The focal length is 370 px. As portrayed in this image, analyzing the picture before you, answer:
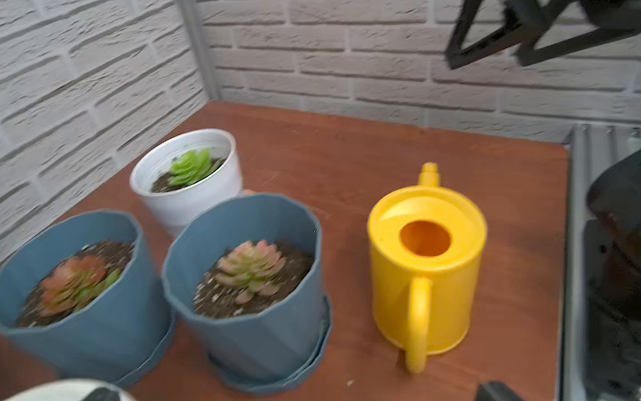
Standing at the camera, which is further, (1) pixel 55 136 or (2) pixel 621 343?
(1) pixel 55 136

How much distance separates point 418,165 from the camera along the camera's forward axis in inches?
22.61

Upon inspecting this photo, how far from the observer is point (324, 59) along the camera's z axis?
0.73m

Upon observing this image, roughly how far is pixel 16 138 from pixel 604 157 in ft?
2.87

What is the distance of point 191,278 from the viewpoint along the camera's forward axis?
0.35m

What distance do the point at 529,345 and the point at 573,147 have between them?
1.094 feet

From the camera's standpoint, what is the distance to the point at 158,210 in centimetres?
42.5

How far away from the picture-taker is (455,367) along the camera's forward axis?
354 millimetres

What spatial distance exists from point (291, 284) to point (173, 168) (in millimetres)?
222

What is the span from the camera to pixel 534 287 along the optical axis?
1.337ft

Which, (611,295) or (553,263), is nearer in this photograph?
(611,295)

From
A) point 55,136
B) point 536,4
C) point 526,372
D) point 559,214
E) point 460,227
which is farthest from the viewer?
point 55,136

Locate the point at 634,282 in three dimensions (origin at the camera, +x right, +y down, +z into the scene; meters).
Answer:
(0.258, 0.062, 0.325)

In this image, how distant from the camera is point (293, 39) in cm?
73.5

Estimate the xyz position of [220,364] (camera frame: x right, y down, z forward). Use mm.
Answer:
(-97, 145, 357)

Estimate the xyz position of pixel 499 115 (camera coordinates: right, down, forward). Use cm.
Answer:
(30.1, -13.6, 64.7)

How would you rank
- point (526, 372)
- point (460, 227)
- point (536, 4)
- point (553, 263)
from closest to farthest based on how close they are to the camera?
1. point (536, 4)
2. point (460, 227)
3. point (526, 372)
4. point (553, 263)

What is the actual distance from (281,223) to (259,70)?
1.770ft

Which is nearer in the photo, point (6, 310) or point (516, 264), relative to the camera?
point (6, 310)

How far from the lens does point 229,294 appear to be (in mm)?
342

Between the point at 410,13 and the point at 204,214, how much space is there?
46.7 centimetres

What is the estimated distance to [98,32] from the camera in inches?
25.30

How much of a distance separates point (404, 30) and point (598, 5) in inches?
16.48
